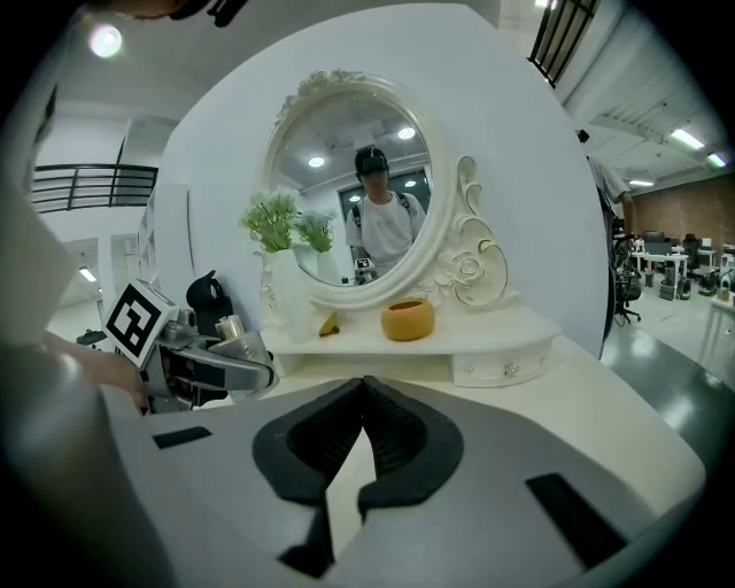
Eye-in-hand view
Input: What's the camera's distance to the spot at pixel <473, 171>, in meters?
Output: Approximately 0.275 meters
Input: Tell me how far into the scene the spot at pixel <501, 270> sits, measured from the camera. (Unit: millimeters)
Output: Approximately 290 millimeters
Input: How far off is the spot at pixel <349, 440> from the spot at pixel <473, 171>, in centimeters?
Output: Approximately 43.9 centimeters
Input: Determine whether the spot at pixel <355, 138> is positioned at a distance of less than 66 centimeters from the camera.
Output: Yes
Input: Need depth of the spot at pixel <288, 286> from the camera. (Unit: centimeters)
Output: Approximately 34.5 centimeters
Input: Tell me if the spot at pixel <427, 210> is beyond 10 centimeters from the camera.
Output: Yes
